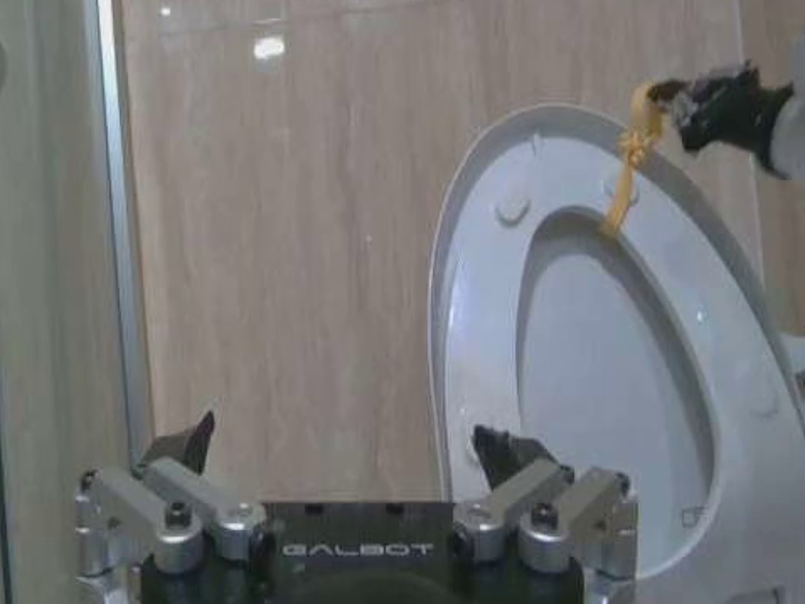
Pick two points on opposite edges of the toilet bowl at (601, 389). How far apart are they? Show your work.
Actual size ≈ 37.4 cm
Opposite edges: (433, 406), (788, 372)
Size in pixels = √((788 - 433)² + (406 - 372)²) = 357 px
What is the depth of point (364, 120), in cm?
92.6
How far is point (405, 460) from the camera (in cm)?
88.9
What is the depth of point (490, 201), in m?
0.655
